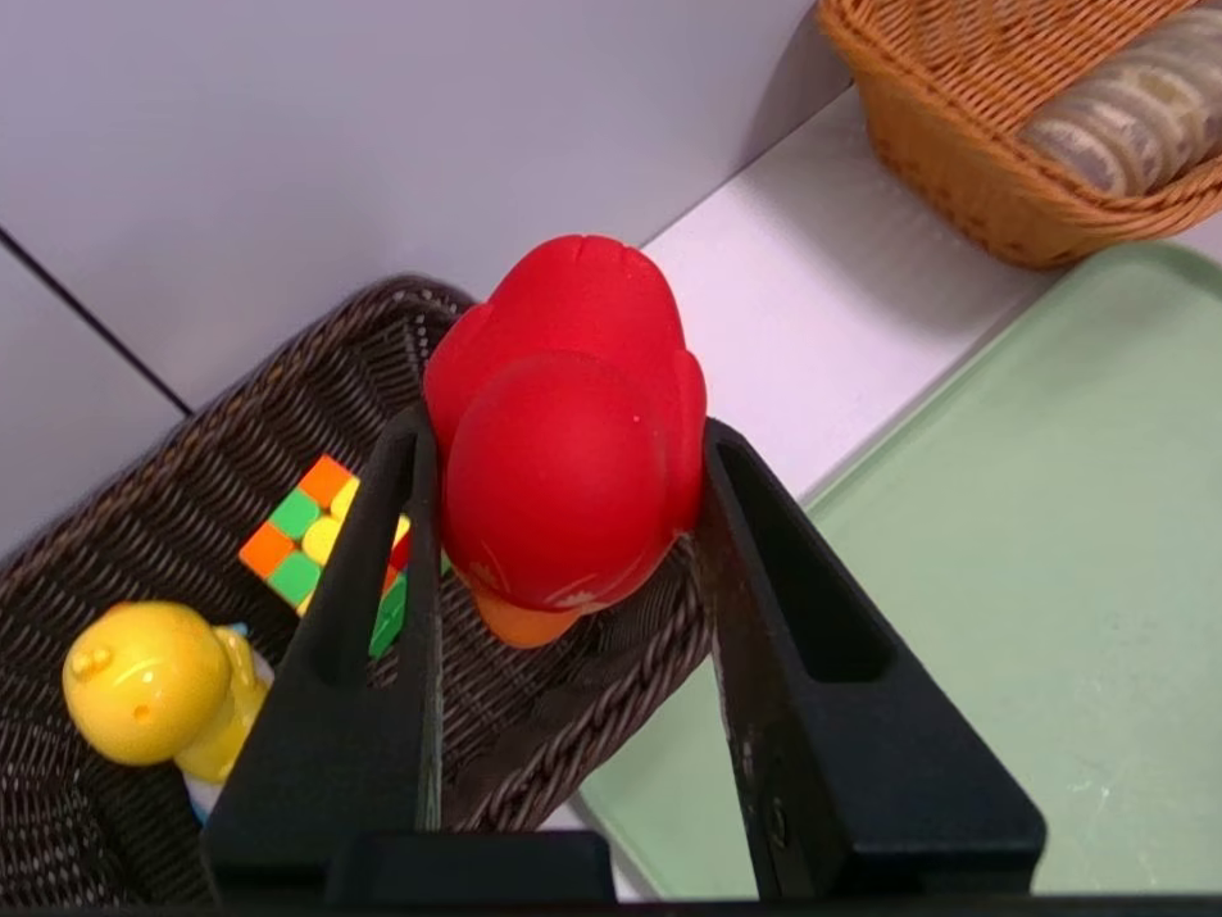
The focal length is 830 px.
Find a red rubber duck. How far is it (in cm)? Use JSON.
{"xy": [554, 427], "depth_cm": 10.2}
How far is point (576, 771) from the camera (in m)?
0.255
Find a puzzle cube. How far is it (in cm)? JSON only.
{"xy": [286, 549], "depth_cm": 33.4}
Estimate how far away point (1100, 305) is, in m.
0.389
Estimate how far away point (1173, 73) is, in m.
0.377
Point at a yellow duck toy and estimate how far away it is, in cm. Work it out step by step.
Pixel: (160, 684)
Opposite edges: (124, 763), (196, 613)
Apparent size = sqrt((196 - 124)^2 + (763 - 613)^2) = 166 px
Physical size: about 5.2 cm
Distance = focal length * physical size / apparent size = 830 * 5.2 / 166 = 26.0 cm
